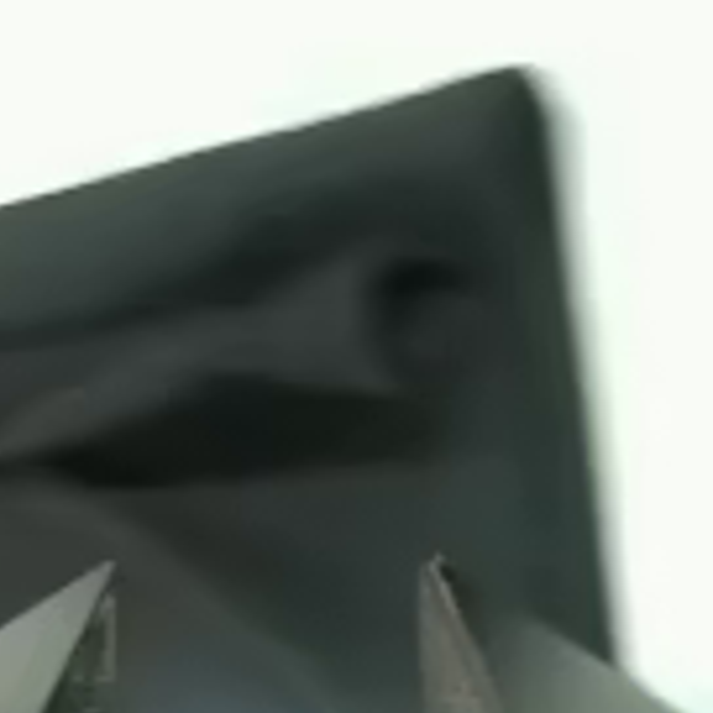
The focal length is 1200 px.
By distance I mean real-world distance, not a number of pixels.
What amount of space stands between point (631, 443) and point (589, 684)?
0.104m

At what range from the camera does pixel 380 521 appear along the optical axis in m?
0.270

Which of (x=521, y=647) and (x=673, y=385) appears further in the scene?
(x=673, y=385)

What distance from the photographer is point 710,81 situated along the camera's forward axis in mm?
213

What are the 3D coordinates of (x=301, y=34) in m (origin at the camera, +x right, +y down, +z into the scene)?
(-0.012, -0.069, 0.258)

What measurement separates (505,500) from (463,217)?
2.40 inches

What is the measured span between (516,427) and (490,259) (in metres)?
0.036

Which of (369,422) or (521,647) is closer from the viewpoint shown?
(521,647)

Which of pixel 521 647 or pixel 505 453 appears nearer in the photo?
pixel 521 647

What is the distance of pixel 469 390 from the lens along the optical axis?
0.815 ft

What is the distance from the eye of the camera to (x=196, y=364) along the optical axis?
0.898 feet

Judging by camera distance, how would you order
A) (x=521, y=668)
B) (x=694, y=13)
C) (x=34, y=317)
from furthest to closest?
(x=34, y=317), (x=694, y=13), (x=521, y=668)

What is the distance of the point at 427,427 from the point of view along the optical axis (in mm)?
255

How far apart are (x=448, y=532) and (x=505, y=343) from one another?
0.151 feet

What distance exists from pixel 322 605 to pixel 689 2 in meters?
0.155

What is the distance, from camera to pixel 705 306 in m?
0.228

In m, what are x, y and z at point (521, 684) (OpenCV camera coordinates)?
(0.020, 0.040, 0.149)

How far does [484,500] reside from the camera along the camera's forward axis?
0.842 ft

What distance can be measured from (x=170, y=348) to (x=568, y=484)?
3.70 inches

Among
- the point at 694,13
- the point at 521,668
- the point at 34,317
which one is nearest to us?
the point at 521,668

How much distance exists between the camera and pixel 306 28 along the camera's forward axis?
0.257 m

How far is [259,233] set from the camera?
256mm

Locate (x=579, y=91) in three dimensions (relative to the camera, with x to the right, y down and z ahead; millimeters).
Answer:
(41, -49, 227)
